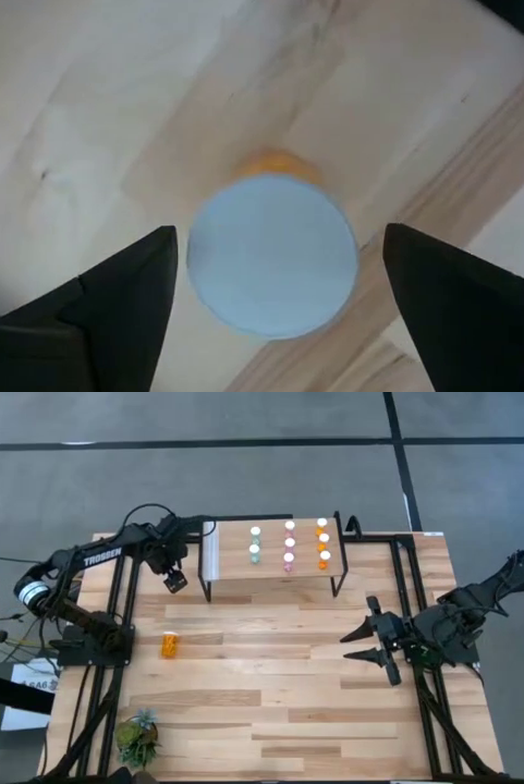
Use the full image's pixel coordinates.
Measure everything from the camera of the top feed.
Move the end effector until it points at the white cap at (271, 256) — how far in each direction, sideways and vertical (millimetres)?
2 mm to the left, 3 mm down
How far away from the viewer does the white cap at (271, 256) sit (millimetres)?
110 mm
